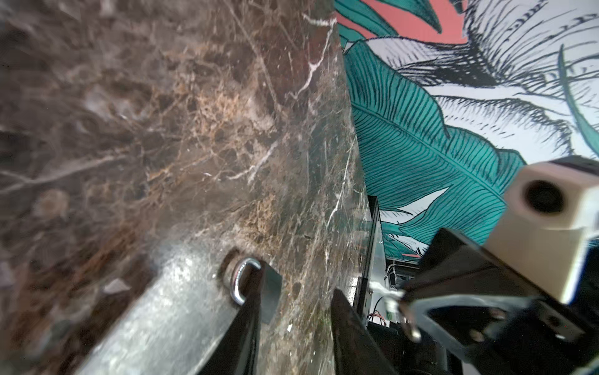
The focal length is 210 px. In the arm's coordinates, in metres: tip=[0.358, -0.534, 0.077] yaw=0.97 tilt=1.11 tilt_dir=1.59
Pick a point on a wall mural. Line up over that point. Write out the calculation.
Wall mural: pixel (473, 82)
Spot straight below the gripper: (212, 279)
Error right in the image ≈ 0.353 m
Error up in the image ≈ 0.220 m
Image right, in the arm's axes = (cos(yaw), sin(yaw)) = (cos(0.97), sin(0.97)) = (0.565, 0.825)
Image up, in the arm's axes = (-sin(yaw), cos(yaw)) = (-0.825, 0.565)
Move = error right × image right + error up × image up = 0.353 × (0.565, 0.825) + 0.220 × (-0.825, 0.565) = (0.018, 0.416) m
Goal = tip + move = (0.358, -0.534) + (0.018, 0.416) = (0.376, -0.118) m
Length of the move = √(0.018² + 0.416²) = 0.416 m
Lined up before the move (within 0.02 m)? 0.416 ≥ 0.02, so no
